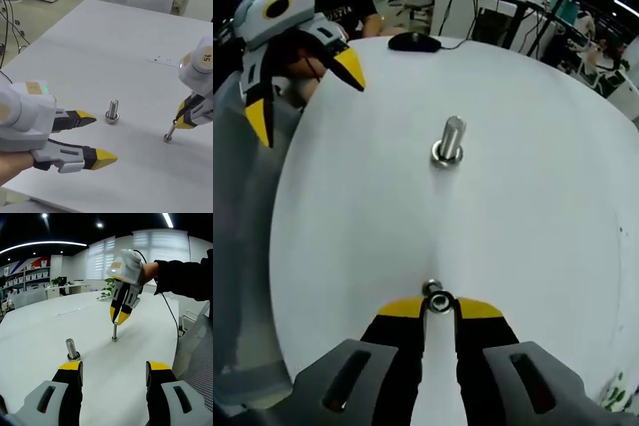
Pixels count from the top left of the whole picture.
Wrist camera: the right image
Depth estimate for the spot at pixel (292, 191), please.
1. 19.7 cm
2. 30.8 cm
1

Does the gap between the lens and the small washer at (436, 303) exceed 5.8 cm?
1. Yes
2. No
1

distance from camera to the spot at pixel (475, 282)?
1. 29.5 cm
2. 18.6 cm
2

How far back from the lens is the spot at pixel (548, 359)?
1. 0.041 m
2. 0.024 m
1

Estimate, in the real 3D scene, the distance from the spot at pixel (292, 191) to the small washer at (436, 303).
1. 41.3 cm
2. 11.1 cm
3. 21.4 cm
3

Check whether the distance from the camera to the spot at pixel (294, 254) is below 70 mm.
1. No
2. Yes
1

